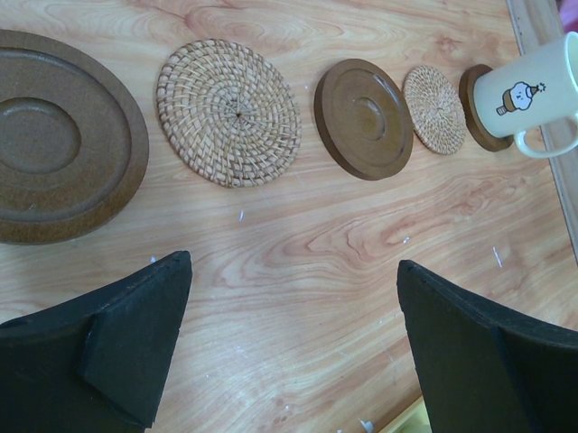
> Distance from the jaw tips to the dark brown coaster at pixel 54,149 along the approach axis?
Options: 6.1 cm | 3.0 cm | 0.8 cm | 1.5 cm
6.1 cm
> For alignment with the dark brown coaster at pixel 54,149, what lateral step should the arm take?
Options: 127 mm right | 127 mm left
127 mm left
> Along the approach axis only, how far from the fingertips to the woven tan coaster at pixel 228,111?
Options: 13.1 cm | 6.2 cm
13.1 cm
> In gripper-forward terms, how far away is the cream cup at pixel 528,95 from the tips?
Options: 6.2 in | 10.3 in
10.3 in
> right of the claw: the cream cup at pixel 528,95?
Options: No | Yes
Yes
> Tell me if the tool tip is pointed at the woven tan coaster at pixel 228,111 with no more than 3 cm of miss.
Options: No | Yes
No
